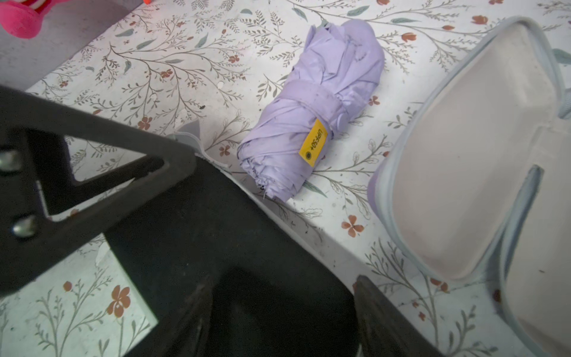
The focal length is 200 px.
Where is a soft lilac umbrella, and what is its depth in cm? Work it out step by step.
Location: (332, 82)
Edges: (283, 88), (345, 126)
Size in pixels = √((345 - 283)² + (126 - 88)²) = 73 px
Actual size ≈ 5.6 cm
Distance from the camera = focal length · actual size / size in pixels = 200 · 5.6 / 73 = 15.3 cm
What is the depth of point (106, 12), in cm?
34.8
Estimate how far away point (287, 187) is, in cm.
13.2
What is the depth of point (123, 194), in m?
0.08
